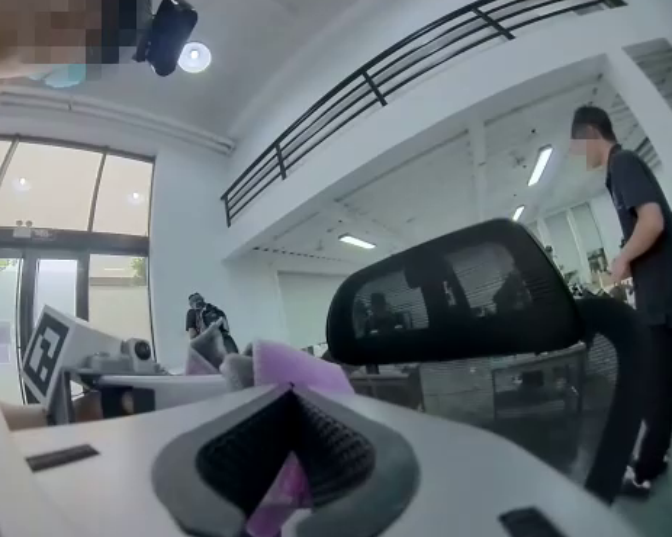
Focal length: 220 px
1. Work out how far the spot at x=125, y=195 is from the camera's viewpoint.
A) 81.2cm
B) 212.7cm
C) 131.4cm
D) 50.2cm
B
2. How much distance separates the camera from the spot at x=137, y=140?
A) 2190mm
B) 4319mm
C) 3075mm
A
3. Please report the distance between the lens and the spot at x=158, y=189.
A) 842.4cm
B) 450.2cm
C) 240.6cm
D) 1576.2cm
C
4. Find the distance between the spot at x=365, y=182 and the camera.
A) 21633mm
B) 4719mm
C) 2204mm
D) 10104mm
C
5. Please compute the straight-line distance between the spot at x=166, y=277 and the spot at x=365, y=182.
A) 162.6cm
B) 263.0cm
B
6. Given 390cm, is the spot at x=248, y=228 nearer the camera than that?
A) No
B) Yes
B
